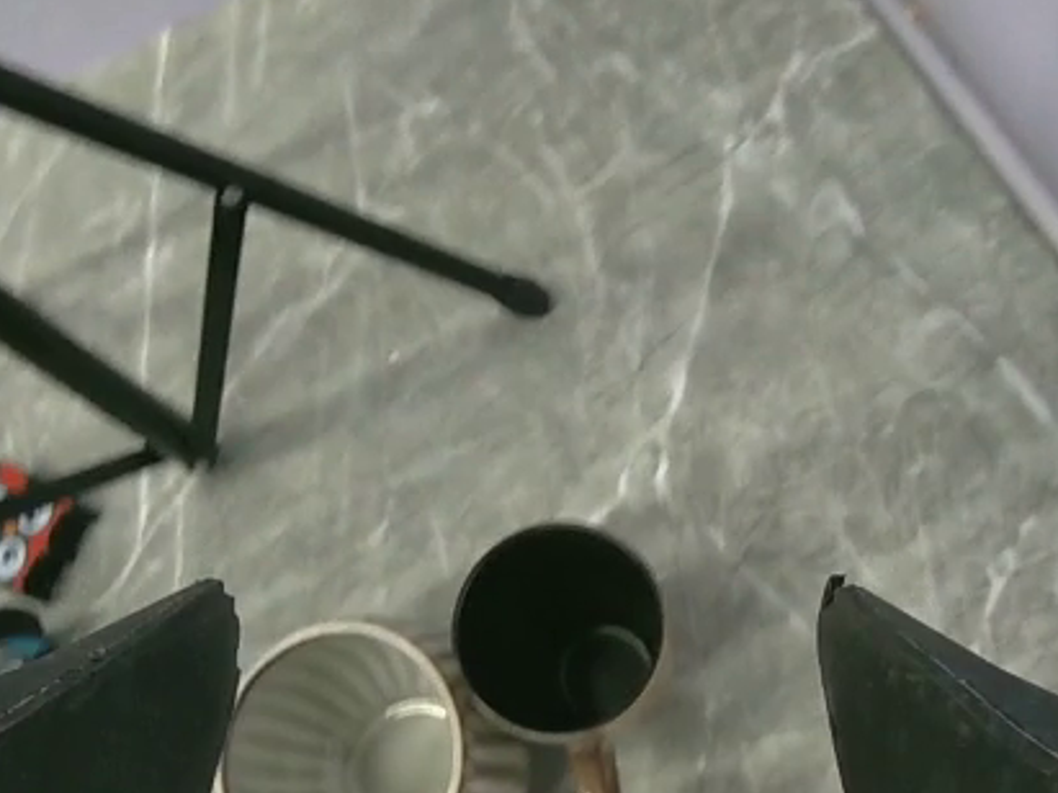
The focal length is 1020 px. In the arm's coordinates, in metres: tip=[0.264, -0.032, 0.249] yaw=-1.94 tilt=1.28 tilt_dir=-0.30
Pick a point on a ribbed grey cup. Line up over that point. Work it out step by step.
Ribbed grey cup: pixel (348, 768)
Spot straight below the gripper: (724, 779)
Offset right in the picture ≈ -0.135 m
Offset up in the picture ≈ 0.005 m
Picture right, in the arm's axes = (cos(yaw), sin(yaw)) = (cos(-1.94), sin(-1.94)) = (-0.361, -0.933)
Picture up, in the arm's axes = (-sin(yaw), cos(yaw)) = (0.933, -0.361)
Move = offset right * picture right + offset up * picture up = -0.135 * (-0.361, -0.933) + 0.005 * (0.933, -0.361) = (0.053, 0.124) m
New position = tip + move = (0.264, -0.032) + (0.053, 0.124) = (0.317, 0.092) m
Length of the move = sqrt(0.053^2 + 0.124^2) = 0.135 m
Lined up before moving (within 0.02 m)? 0.135 >= 0.02, so no
